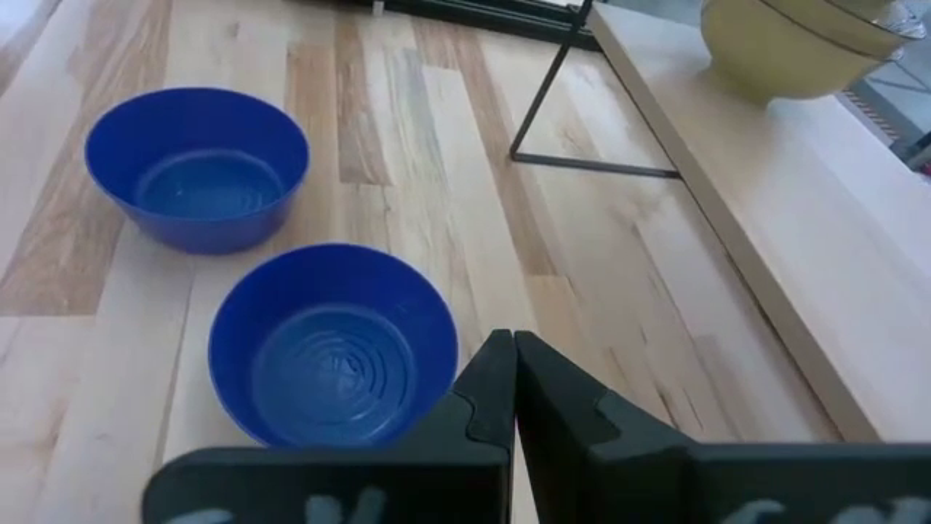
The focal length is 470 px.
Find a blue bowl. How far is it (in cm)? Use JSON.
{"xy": [198, 153], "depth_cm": 32.8}
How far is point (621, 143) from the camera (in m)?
0.52
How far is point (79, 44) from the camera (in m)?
0.37
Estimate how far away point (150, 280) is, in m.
0.27
